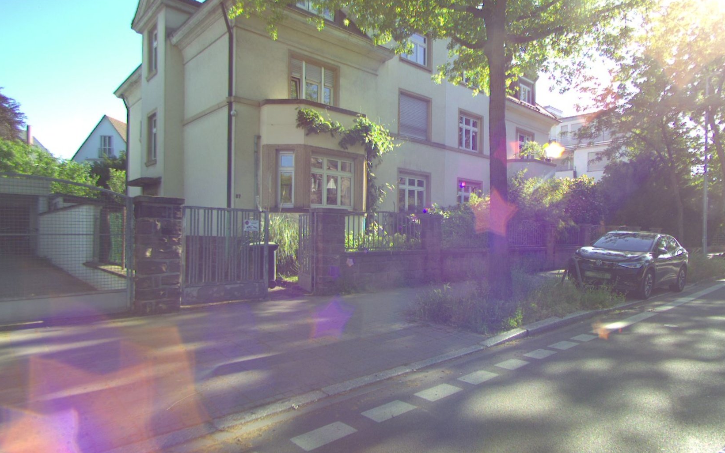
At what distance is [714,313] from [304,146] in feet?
35.4

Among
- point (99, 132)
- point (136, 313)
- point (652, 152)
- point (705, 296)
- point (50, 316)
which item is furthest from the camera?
point (99, 132)

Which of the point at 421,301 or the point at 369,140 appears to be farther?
the point at 369,140

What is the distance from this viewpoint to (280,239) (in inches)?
490

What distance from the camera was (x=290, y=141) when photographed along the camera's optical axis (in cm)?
1346

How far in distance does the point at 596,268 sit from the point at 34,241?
21.9 metres

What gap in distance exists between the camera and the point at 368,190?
16.7 m

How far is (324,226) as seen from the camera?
9285 millimetres

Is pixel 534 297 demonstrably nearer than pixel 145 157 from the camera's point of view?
Yes

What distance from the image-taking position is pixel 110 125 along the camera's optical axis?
2151 inches

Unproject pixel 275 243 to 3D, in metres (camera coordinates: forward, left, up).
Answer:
(10.55, 2.08, -0.39)

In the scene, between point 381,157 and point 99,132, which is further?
point 99,132

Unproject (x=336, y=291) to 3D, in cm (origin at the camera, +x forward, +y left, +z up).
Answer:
(933, 55, -133)

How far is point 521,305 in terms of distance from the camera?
7.44 meters

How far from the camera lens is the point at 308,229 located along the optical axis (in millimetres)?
9717

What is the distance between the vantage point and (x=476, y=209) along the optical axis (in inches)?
505

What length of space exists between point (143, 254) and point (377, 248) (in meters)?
5.76

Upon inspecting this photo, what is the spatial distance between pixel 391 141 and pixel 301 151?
525 centimetres

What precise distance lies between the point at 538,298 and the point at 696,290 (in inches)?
287

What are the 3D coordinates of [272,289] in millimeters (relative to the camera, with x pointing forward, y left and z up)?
(10203, 2069, -1398)

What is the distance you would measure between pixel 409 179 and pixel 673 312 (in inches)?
546

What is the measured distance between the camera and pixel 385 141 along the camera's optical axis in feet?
52.4

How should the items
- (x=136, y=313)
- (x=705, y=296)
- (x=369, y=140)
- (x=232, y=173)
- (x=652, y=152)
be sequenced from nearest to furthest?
(x=136, y=313) → (x=705, y=296) → (x=232, y=173) → (x=369, y=140) → (x=652, y=152)
